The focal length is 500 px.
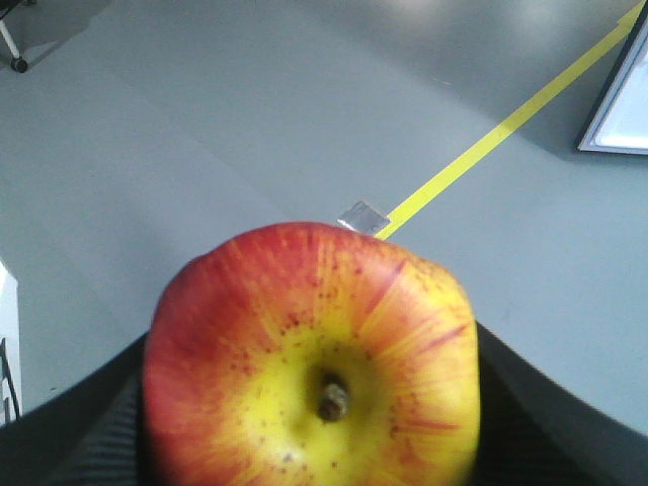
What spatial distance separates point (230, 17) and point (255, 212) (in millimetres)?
1104

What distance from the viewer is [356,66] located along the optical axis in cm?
193.9

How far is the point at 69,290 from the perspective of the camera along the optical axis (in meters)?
1.367

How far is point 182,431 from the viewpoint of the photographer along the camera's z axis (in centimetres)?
9.0

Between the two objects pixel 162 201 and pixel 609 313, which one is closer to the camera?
pixel 609 313

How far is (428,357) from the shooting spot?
0.091 meters

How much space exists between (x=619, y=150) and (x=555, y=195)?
0.784 feet

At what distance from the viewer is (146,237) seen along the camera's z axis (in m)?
1.467

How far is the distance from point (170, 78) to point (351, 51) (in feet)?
2.348

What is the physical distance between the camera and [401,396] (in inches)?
3.58

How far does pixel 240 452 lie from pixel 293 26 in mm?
2216

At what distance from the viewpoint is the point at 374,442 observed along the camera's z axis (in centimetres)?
9.2

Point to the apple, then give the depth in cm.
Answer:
(308, 344), 9.5 cm

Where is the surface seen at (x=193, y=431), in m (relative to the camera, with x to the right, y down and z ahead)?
(-0.023, 0.037, 0.090)

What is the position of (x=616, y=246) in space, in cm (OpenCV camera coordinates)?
(80.9, 5.5, 140.0)

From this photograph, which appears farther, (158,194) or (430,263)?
(158,194)

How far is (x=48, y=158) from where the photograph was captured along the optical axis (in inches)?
66.12

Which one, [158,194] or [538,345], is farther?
[158,194]
